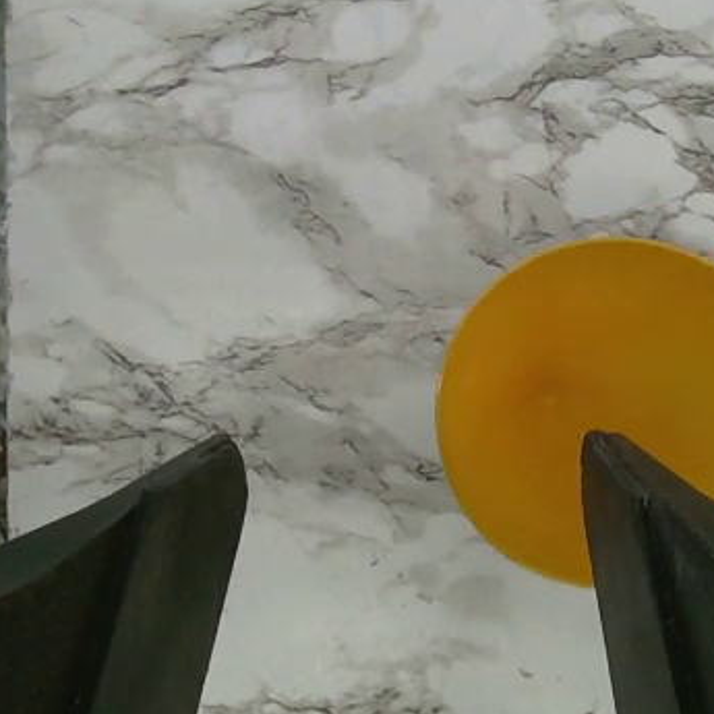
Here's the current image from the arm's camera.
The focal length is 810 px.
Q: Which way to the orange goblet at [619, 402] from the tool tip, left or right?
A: Going by the photo, right.
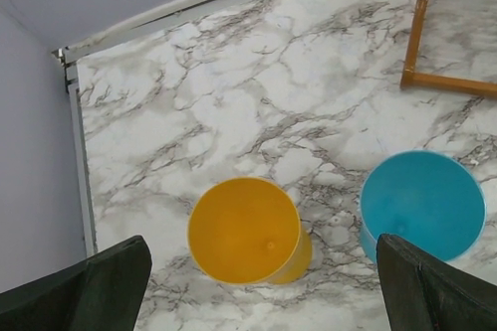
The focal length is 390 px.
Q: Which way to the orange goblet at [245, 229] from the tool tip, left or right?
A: Going by the photo, left.
